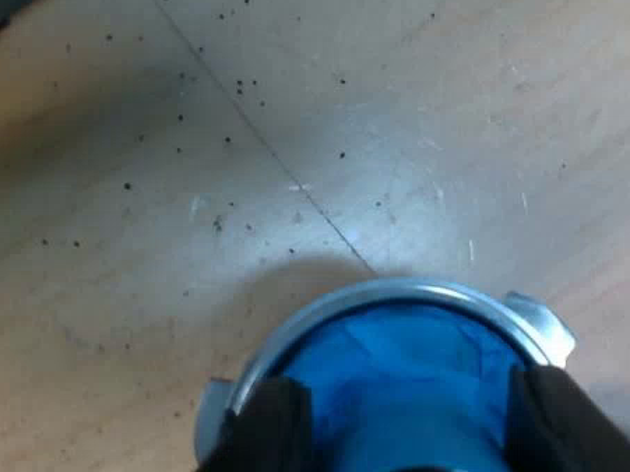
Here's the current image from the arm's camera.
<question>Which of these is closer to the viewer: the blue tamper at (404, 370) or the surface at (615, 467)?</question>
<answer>the surface at (615, 467)</answer>
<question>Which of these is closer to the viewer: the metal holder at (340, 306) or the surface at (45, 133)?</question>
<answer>the metal holder at (340, 306)</answer>
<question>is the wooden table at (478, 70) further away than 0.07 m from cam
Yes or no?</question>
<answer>yes</answer>
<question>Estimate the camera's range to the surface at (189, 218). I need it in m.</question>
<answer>~0.149 m</answer>
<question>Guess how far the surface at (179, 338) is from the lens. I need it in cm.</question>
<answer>~15.1 cm</answer>
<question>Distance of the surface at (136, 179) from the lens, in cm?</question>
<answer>~14.7 cm</answer>
